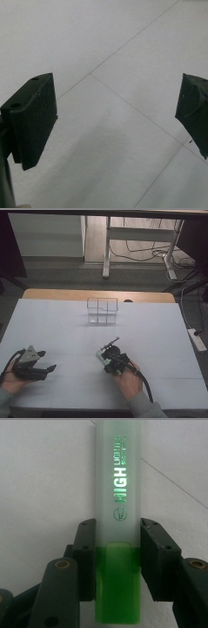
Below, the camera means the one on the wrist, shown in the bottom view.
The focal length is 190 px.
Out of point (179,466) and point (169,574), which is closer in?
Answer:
point (169,574)
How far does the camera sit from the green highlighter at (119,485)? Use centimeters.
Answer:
about 8.8cm
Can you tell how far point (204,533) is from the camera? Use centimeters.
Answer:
about 11.5cm
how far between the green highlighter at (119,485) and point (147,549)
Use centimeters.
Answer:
about 3.2cm
